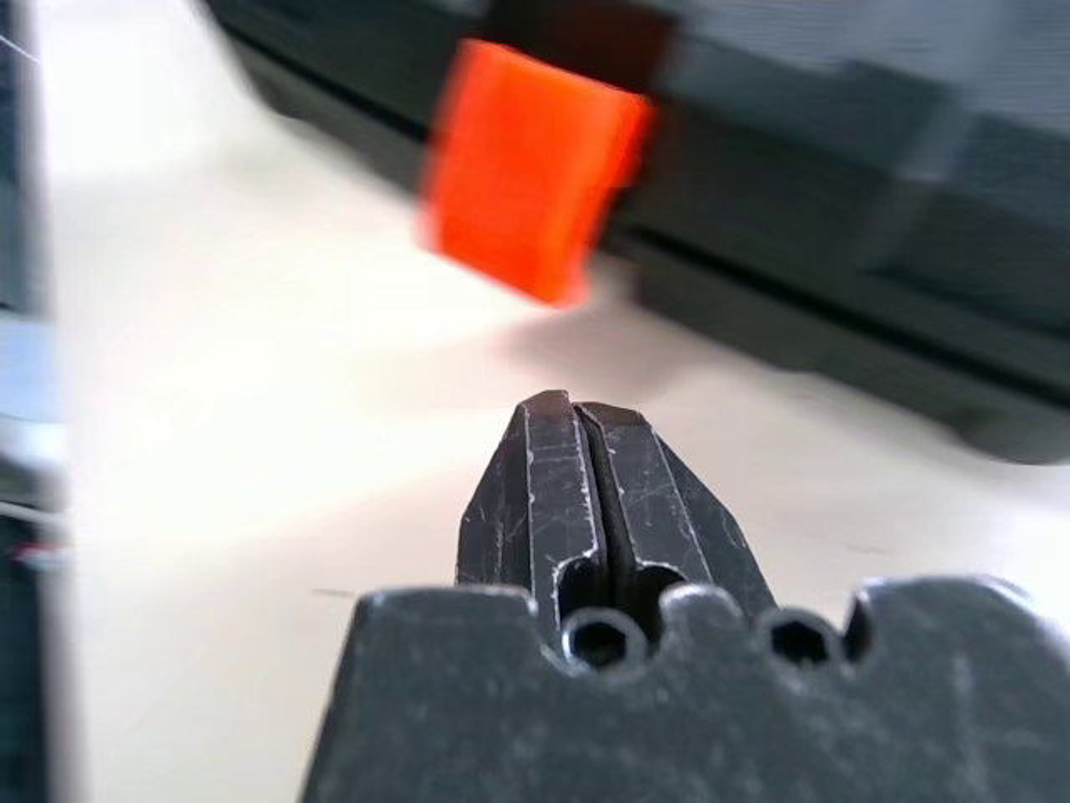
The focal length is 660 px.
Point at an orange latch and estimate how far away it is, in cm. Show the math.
Pixel: (530, 166)
Edge pixels: (487, 277), (562, 69)
Apparent size = √((562 − 487)² + (277 − 69)²) = 221 px
Actual size ≈ 3.4 cm
Depth = focal length × actual size ÷ apparent size = 660 × 3.4 ÷ 221 = 10.2 cm
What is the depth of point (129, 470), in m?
0.137
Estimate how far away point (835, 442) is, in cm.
13.4
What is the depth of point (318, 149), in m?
0.181
